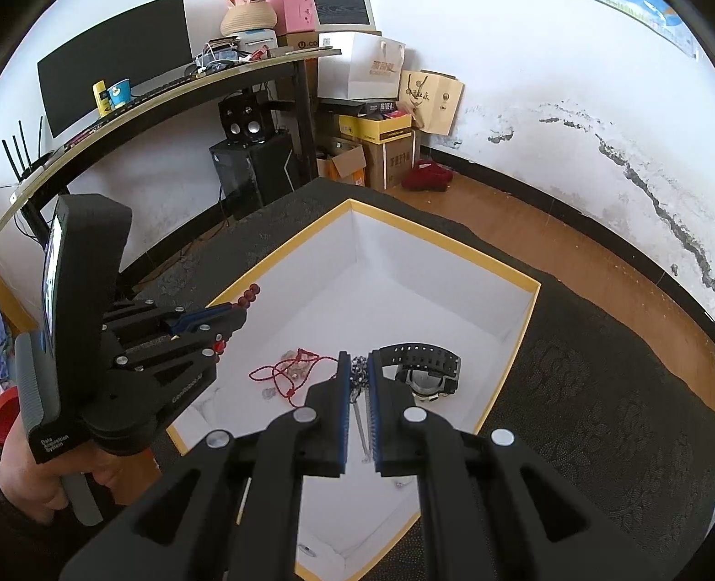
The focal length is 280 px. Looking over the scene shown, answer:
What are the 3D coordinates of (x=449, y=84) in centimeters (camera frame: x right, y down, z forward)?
(46.1, -103.6, 106.9)

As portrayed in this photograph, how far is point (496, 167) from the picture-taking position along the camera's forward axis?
4.276 feet

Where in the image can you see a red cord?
(290, 372)

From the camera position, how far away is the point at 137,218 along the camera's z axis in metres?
0.96

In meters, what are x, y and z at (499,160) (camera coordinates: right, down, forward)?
(0.768, -0.706, 1.258)

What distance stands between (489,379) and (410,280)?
0.16 meters

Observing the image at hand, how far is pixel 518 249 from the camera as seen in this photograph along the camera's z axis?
1065 mm

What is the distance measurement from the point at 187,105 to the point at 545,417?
93.1 centimetres

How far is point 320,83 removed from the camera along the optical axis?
102.1 cm

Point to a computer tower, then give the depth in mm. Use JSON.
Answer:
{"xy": [253, 171], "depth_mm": 928}

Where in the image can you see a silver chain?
(361, 418)

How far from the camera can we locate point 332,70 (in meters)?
0.95

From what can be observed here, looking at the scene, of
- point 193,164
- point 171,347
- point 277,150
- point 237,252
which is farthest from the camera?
point 193,164

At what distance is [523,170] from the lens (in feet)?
3.92

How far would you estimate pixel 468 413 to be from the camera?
0.825 ft

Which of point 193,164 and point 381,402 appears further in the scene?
point 193,164

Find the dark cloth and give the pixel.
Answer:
[610,404]

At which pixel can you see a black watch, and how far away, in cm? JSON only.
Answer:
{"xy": [427, 370], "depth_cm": 24.0}

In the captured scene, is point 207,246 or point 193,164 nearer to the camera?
point 207,246

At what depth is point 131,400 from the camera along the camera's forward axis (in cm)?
8.4

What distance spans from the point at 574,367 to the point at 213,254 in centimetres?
58.8

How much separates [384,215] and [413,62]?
1511mm
